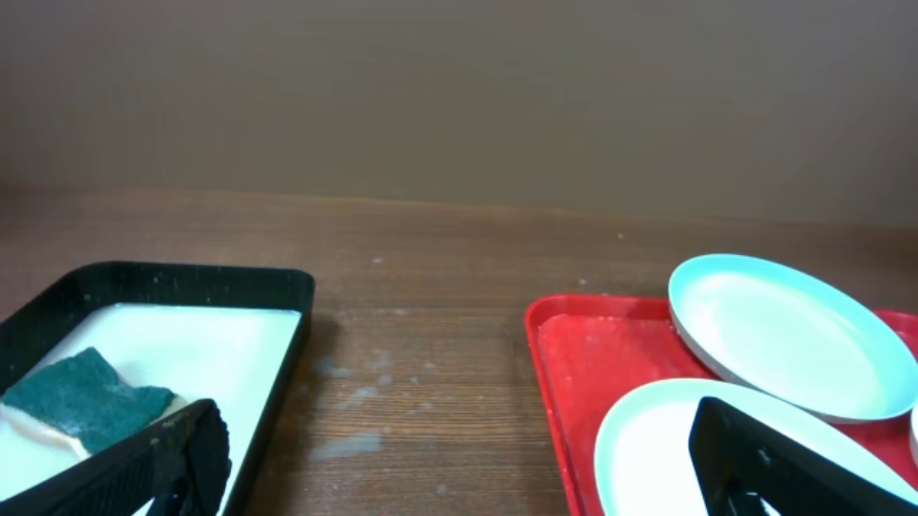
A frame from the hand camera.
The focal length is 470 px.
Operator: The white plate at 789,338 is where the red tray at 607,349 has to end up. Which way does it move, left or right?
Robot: right
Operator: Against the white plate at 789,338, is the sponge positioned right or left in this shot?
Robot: left
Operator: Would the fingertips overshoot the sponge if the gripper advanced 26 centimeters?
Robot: yes
